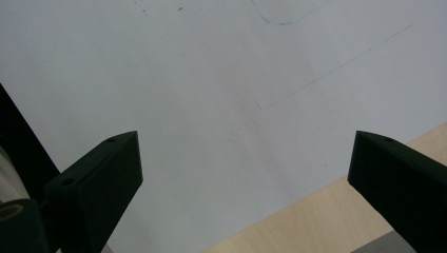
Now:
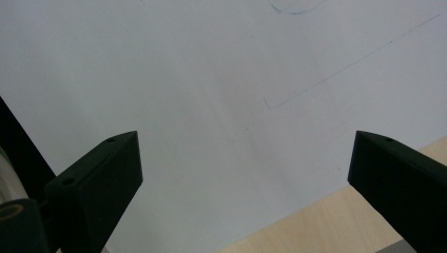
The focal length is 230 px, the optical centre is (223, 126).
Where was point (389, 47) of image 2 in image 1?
[368, 55]
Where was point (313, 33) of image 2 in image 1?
[300, 41]
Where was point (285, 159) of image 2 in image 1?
[276, 157]
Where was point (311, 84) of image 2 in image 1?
[299, 87]
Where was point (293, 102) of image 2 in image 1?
[283, 104]
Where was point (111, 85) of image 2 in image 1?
[114, 88]
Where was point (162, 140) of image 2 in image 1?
[161, 139]
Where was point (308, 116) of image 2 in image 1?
[296, 117]
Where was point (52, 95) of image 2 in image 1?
[58, 96]
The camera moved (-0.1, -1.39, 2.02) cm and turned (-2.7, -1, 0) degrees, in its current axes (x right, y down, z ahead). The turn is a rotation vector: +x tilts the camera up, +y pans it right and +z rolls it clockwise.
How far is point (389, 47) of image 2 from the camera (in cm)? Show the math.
Match in image 1: (368, 55)
Lens distortion: small
Corrected for the turn = (368, 55) rotated by (2.7, 1, 0) degrees = (376, 42)
Parallax in x = 376 − 389 = -13 px
Pixels from centre = 376 − 223 = 153 px
Depth = (focal length × move right − pixels from centre × move ahead) ÷ parallax = (230 × (-0.1) − 153 × 2.02) ÷ (-13) = (-23 − 309.06) ÷ (-13) = -332.06 ÷ (-13) = 25.5 cm
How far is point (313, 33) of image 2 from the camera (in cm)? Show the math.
Match in image 1: (300, 41)
Lens distortion: small
Corrected for the turn = (300, 41) rotated by (2.7, 1, 0) degrees = (306, 28)
Parallax in x = 306 − 313 = -7 px, too small to triangulate
Depth by eye ≈ 25.8 cm
